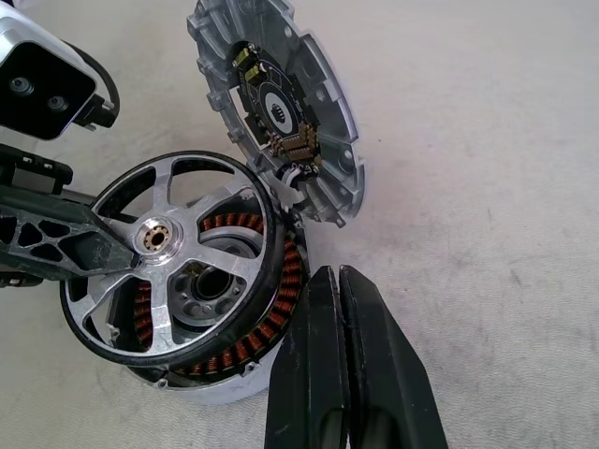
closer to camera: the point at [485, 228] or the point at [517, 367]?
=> The point at [517, 367]
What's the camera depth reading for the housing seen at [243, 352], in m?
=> About 0.12 meters
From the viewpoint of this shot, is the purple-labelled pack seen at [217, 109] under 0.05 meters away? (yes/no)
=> I can't answer that: there isn't a purple-labelled pack in the photo.
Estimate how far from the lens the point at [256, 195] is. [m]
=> About 0.14 meters
